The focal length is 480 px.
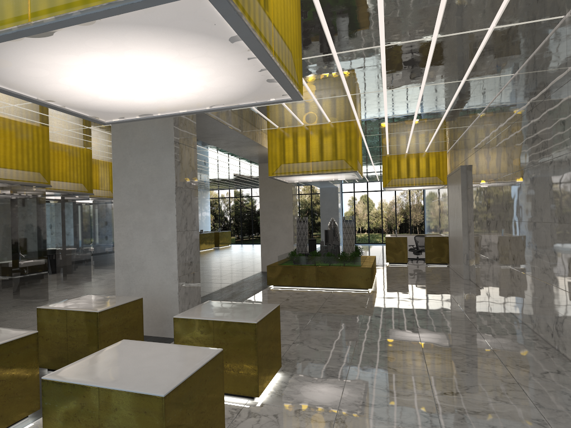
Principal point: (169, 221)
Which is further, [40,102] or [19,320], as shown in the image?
[19,320]

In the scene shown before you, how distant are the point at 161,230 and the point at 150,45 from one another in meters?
6.69

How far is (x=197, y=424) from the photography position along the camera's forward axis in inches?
180

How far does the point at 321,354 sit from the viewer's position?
9044mm

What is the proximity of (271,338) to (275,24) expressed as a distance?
15.4ft

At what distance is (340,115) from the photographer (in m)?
15.4

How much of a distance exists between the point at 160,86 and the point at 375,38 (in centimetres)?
547

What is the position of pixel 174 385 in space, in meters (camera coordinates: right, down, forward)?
(0.03, 1.44, 4.16)

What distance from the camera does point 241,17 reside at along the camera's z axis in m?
3.63

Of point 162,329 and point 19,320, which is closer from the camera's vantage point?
point 162,329

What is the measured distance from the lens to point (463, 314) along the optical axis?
12398 mm

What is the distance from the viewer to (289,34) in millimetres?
5416

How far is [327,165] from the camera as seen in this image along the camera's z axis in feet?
54.7

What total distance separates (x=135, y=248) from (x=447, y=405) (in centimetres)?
667

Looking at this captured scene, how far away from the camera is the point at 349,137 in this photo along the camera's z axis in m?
16.4

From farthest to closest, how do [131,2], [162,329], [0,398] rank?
[162,329], [0,398], [131,2]

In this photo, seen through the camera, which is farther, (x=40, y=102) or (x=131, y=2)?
(x=40, y=102)

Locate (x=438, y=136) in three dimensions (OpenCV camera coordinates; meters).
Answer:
(11.30, -3.56, 20.04)

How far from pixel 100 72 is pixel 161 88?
0.91m

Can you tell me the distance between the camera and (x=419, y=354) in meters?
8.86

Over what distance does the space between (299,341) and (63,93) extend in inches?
280

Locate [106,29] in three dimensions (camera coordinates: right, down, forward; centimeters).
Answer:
(-51, -155, 383)

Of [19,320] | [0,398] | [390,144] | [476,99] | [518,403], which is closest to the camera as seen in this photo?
[0,398]
